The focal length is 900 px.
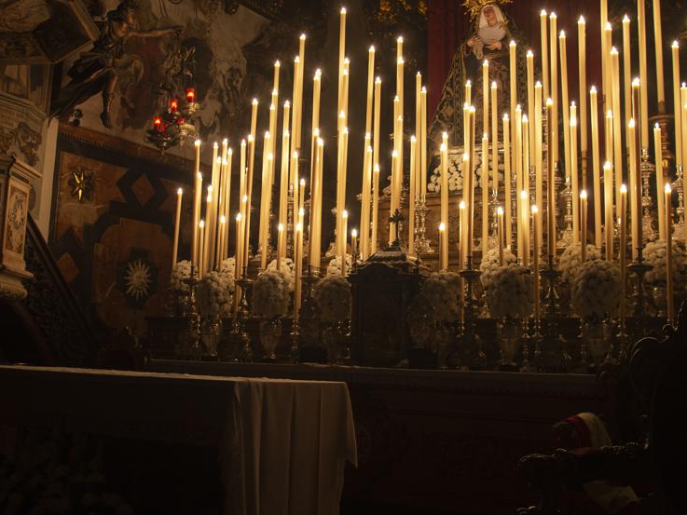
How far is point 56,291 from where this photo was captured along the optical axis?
22.5ft

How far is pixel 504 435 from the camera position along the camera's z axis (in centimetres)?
453

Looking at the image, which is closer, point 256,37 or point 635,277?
point 635,277

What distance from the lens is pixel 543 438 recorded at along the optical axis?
14.6ft

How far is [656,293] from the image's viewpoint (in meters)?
4.74

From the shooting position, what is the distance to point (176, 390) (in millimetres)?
3093

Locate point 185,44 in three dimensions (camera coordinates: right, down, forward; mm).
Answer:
(-1576, -2120, 8803)

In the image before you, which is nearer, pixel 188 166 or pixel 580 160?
pixel 580 160

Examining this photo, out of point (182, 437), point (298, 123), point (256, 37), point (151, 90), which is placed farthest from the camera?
point (256, 37)

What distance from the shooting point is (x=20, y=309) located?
6553 mm

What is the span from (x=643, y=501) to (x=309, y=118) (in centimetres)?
905

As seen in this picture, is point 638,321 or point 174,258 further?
point 174,258

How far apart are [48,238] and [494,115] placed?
3832 millimetres

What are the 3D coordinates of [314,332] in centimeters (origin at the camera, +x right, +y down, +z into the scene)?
(-18, 46, 567)

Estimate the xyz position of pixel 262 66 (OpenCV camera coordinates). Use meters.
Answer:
(-0.90, -2.13, 9.93)

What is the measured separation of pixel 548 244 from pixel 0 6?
12.9ft

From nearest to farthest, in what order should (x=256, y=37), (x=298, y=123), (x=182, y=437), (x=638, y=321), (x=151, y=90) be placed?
(x=182, y=437) < (x=638, y=321) < (x=298, y=123) < (x=151, y=90) < (x=256, y=37)

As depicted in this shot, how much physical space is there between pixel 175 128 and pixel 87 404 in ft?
17.3

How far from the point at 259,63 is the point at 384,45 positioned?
86.0 inches

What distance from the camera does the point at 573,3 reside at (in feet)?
32.0

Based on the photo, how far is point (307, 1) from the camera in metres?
10.8

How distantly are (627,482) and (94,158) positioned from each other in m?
6.17

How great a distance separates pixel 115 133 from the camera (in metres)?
8.03
